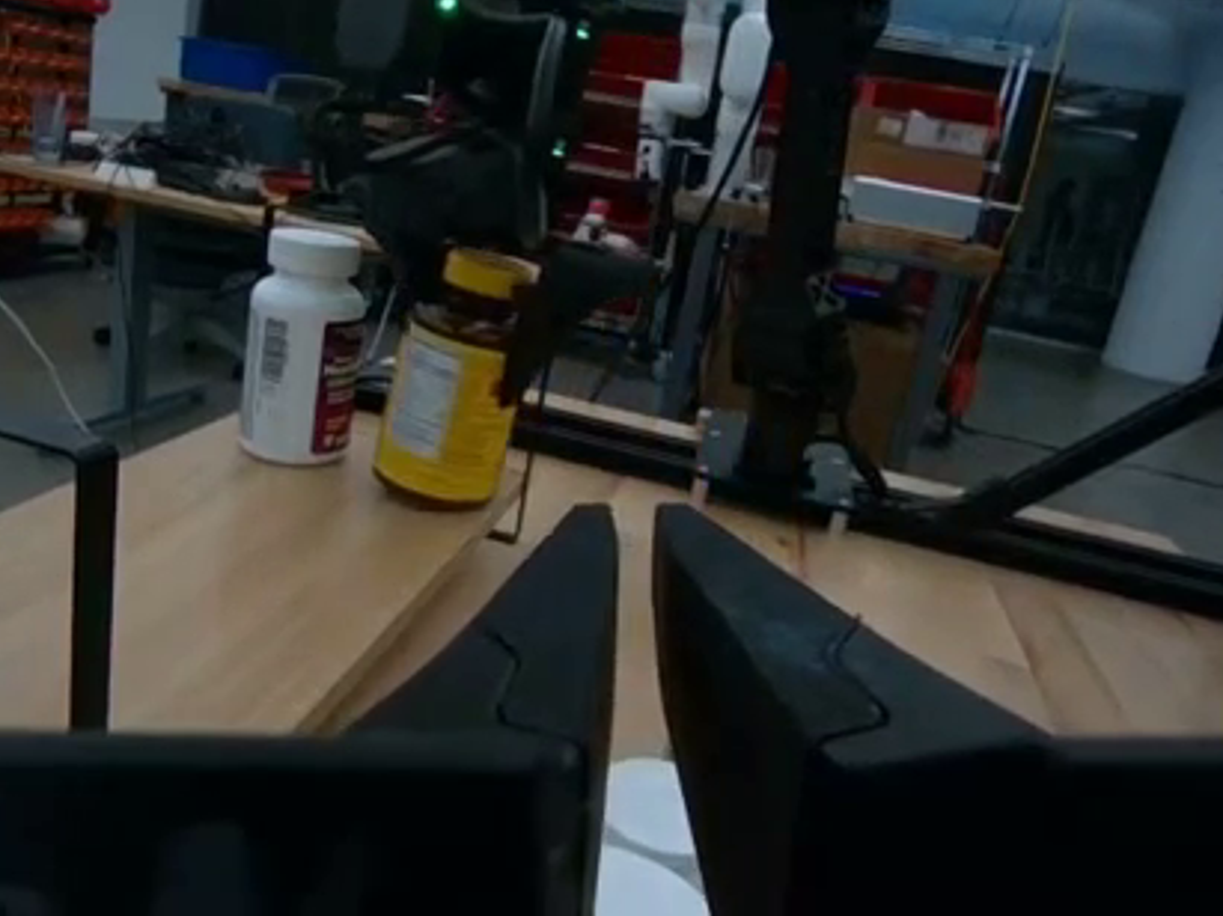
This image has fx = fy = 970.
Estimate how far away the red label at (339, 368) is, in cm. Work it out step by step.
Actual span ≈ 7.8 cm
Opposite edges: (329, 451), (346, 321)
Span in the image = √((346 − 329)² + (451 − 321)²) = 131 px
Distance = focal length × actual span / span in the image = 970 × 7.8 / 131 = 57.8 cm
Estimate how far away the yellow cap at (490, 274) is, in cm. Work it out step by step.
Actual span ≈ 4.1 cm
Opposite edges: (448, 264), (526, 284)
Span in the image = √((526 − 448)² + (284 − 264)²) = 81 px
Distance = focal length × actual span / span in the image = 970 × 4.1 / 81 = 49.1 cm
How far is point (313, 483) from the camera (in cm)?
54.0
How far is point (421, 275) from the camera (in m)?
0.525
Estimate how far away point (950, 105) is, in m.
3.066
